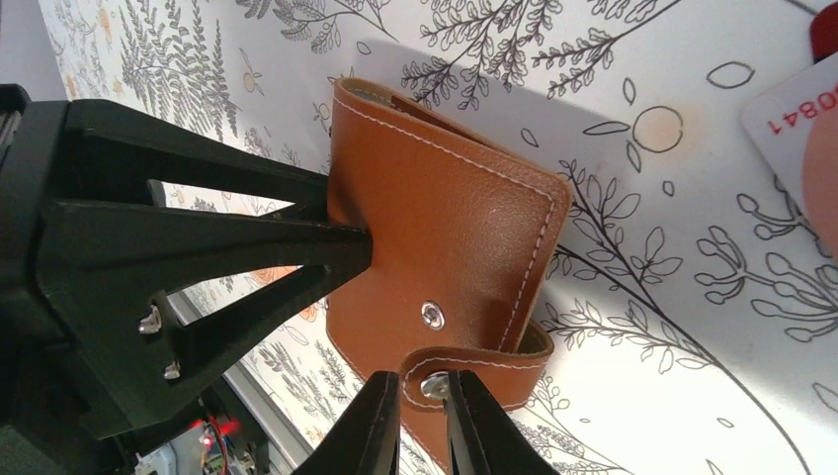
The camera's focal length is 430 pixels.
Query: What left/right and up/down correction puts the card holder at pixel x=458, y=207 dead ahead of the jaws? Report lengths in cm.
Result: 0.6 cm right / 3.5 cm up
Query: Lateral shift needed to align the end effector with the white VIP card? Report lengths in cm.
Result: 5.7 cm right
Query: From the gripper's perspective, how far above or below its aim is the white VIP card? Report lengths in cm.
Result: 6.1 cm up
